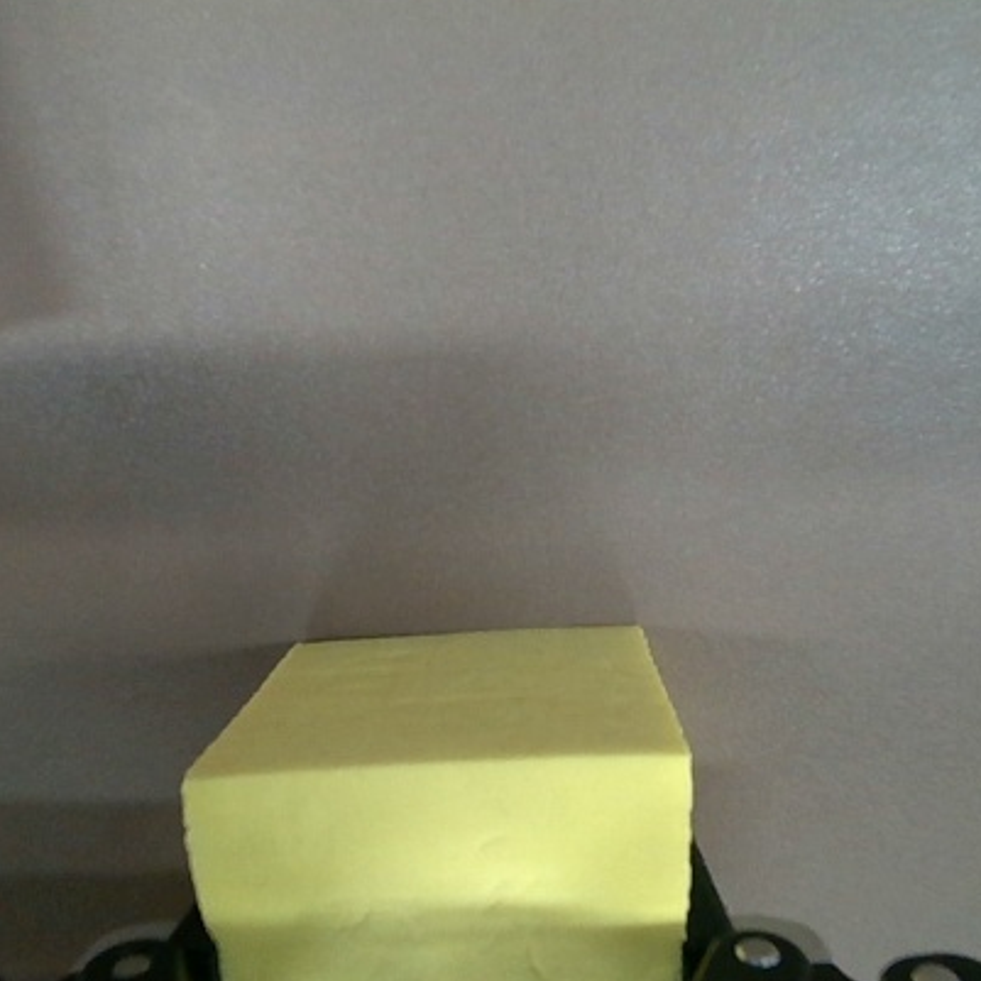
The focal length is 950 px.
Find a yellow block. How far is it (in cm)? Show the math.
Pixel: (436, 823)
Endpoints: (192, 862), (686, 862)
Apparent size = 686 - 192 = 494 px
True size ≈ 6.1 cm
Depth = focal length × true size / apparent size = 950 × 6.1 / 494 = 11.7 cm
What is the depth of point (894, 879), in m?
0.177
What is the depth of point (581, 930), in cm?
11.7
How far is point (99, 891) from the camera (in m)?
0.184
